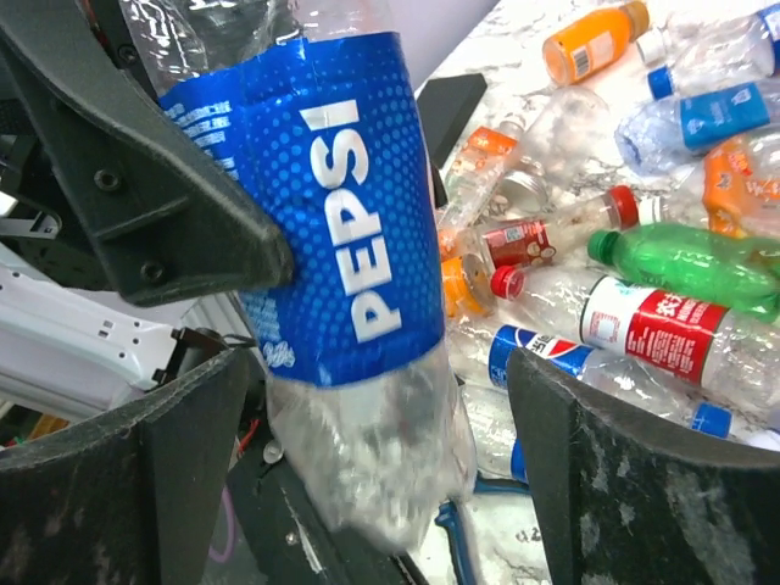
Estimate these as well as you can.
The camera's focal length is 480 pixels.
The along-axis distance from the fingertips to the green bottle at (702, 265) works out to 6.4 inches.
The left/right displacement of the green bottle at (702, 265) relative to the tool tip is 9.3 inches right.
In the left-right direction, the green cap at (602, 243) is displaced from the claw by 7.8 inches right.
